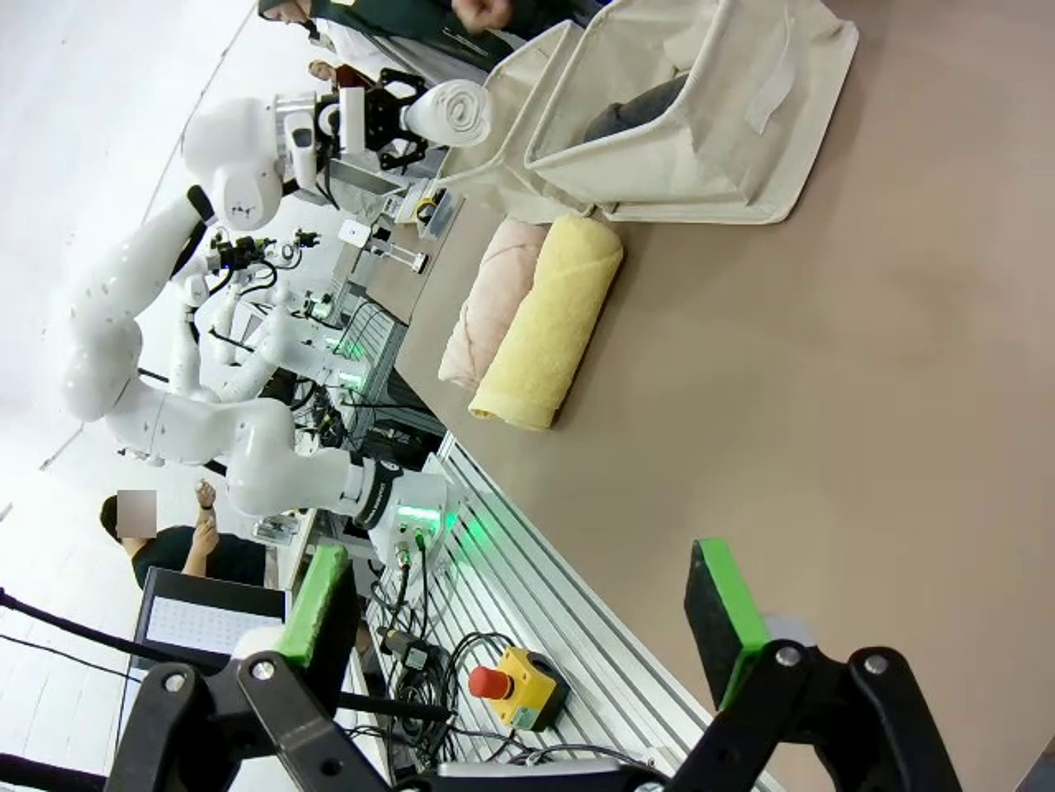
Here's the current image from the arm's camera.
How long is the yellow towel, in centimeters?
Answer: 21.2 cm.
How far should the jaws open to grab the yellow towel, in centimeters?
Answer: 7.7 cm.
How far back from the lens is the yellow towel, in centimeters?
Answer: 55.7 cm.
